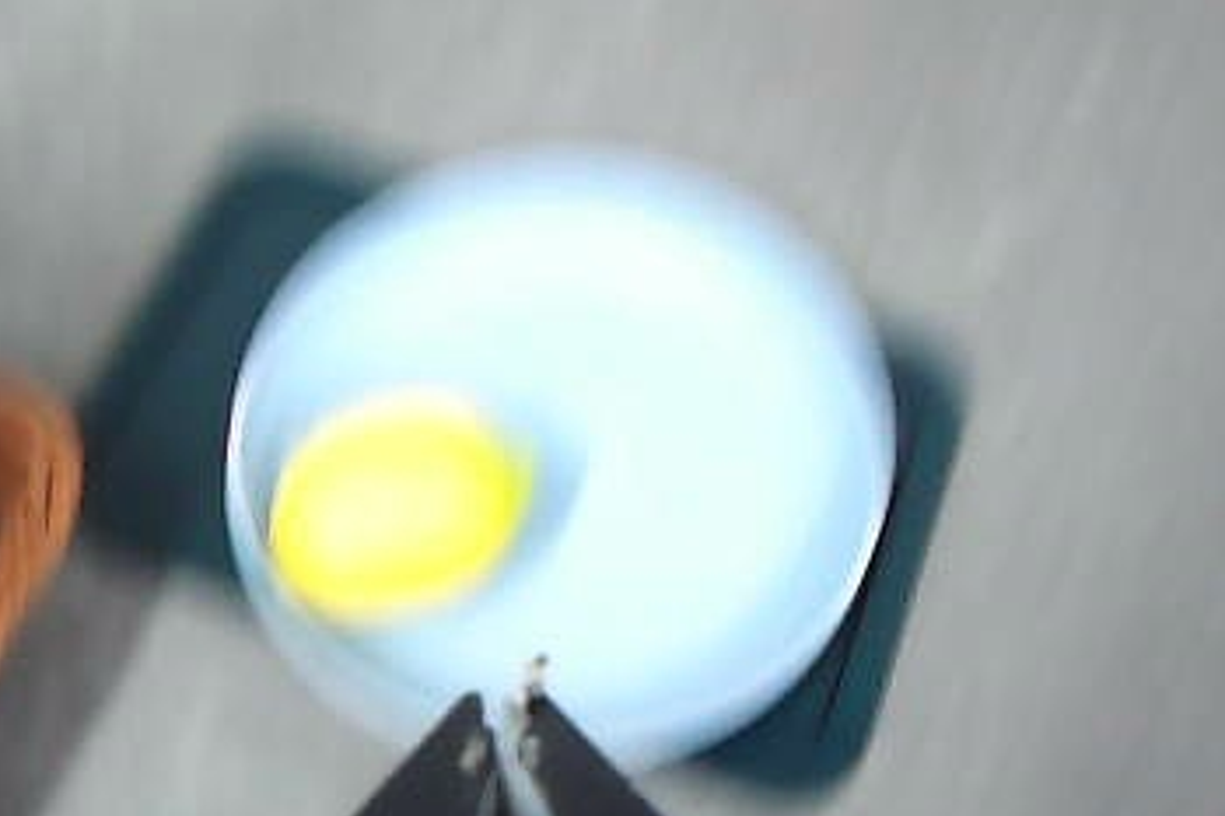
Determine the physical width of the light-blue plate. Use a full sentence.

For the light-blue plate, the width is 7.7 inches.

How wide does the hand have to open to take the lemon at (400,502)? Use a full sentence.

The lemon at (400,502) is roughly 2.5 inches across.

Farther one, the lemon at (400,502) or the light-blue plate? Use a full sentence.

Of the pair the lemon at (400,502) and the light-blue plate, the one farther out is the light-blue plate.

